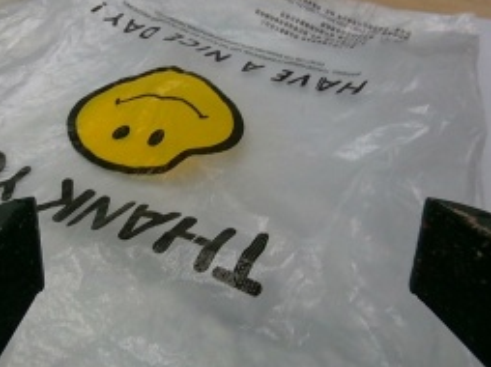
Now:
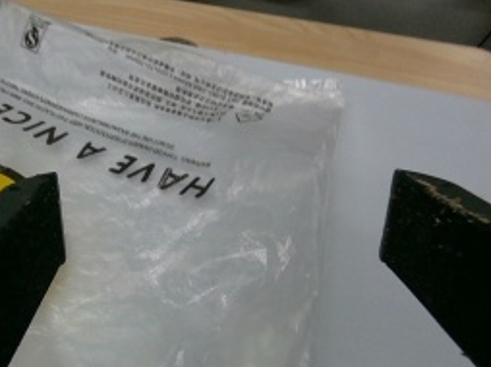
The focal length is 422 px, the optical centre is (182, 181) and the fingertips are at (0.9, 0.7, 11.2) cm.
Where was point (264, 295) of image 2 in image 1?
[426, 150]
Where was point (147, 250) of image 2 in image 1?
[315, 127]
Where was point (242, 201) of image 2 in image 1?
[394, 95]
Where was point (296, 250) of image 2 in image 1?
[451, 121]
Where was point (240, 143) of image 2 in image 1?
[385, 59]
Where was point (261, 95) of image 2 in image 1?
[400, 27]
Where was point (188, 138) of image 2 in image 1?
[336, 58]
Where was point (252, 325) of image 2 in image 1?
[418, 167]
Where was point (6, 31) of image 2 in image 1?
out of view
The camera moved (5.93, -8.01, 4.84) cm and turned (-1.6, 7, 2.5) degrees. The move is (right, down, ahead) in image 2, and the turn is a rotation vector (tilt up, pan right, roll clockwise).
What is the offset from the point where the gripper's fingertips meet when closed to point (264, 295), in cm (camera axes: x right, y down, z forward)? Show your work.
In image 1: (426, 150)
Lens distortion: small
Corrected for the turn = (426, 150) rotated by (1.6, -7, -2.5) degrees = (360, 131)
Shift in y = 131 - 295 = -164 px
Pixels from centre = 131 - 181 = -50 px
Depth = (focal length * move down - pixels from centre * move ahead) / shift = (422 * (-8.01) - (-50) * 4.84) / (-164) = (-3380.22 - (-242)) / (-164) = -3138.22 / (-164) = 19.1 cm
Right of the camera = (x - centre x) * depth / focal length = (264 - 182) * 19.1 / 422 = 3.7 cm
Down from the camera = (y - centre y) * depth / focal length = (295 - 181) * 19.1 / 422 = 5.2 cm
From the fingertips = (right, down, depth) - fingertips = (3.7, 5.2, 19.1) - (0.9, 0.7, 11.2) = (2.8, 4.5, 7.9) cm
Between the fingers? no
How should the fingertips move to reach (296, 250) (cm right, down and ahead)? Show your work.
In image 1: (451, 121)
Lens distortion: small
Corrected for the turn = (451, 121) rotated by (1.6, -7, -2.5) degrees = (382, 103)
Shift in y = 103 - 250 = -147 px
Pixels from centre = 103 - 181 = -78 px
Depth = (focal length * move down - pixels from centre * move ahead) / shift = (422 * (-8.01) - (-78) * 4.84) / (-147) = (-3380.22 - (-377.52)) / (-147) = -3002.7 / (-147) = 20.4 cm
Right of the camera = (x - centre x) * depth / focal length = (296 - 182) * 20.4 / 422 = 5.5 cm
Down from the camera = (y - centre y) * depth / focal length = (250 - 181) * 20.4 / 422 = 3.3 cm
From the fingertips = (right, down, depth) - fingertips = (5.5, 3.3, 20.4) - (0.9, 0.7, 11.2) = (4.6, 2.6, 9.2) cm
Between the fingers? no
